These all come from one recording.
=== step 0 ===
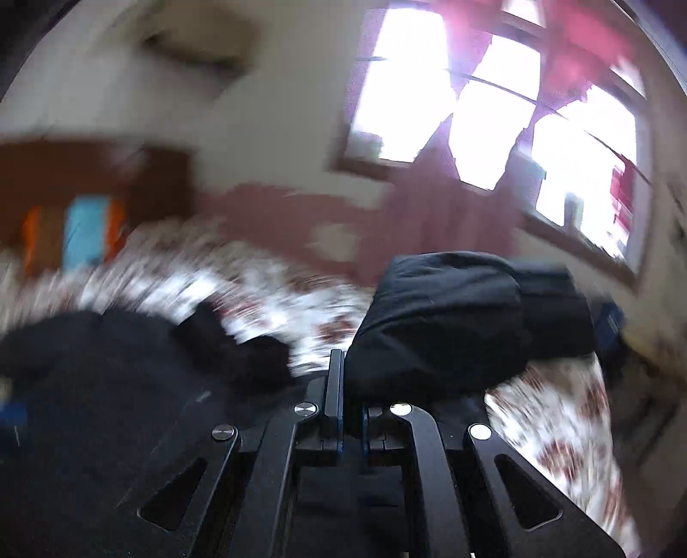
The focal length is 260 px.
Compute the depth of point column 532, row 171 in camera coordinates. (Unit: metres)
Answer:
0.839 metres.
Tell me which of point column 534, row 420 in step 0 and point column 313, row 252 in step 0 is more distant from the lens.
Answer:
Point column 313, row 252 in step 0.
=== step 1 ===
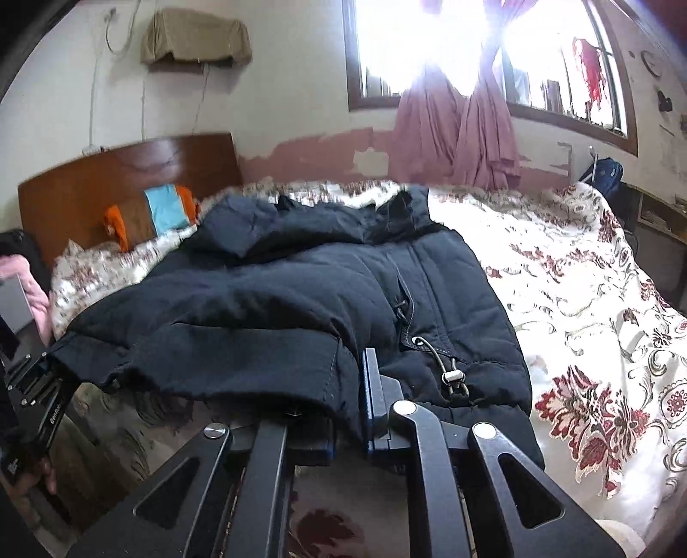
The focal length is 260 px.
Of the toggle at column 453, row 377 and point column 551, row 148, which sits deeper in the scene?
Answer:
Point column 551, row 148.
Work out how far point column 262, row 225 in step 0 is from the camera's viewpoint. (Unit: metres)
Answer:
1.209 metres.
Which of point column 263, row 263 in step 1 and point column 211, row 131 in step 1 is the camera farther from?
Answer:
Point column 211, row 131 in step 1.
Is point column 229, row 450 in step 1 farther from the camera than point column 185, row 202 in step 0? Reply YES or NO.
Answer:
NO.
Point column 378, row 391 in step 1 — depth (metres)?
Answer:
0.086 metres.
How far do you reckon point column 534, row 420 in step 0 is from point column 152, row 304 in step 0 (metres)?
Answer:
0.903 metres.
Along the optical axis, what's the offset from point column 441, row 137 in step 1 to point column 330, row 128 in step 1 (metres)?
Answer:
0.247 metres.
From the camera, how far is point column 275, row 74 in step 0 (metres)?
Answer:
1.016 metres.
